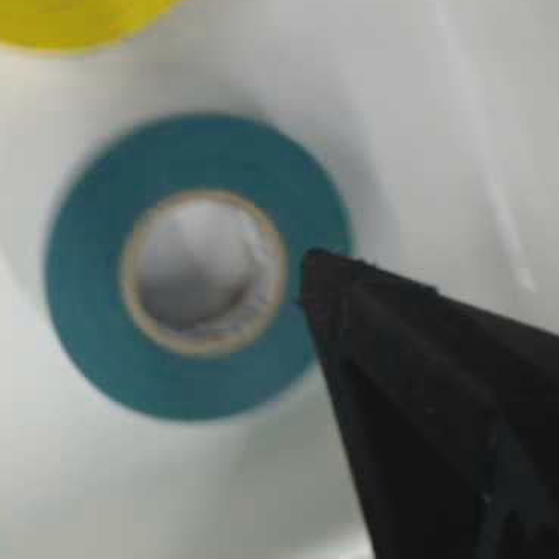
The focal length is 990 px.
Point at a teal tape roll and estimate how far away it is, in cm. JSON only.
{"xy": [206, 152], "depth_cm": 21.3}
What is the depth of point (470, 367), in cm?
10.0
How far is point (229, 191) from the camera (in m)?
0.21
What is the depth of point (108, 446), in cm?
24.0
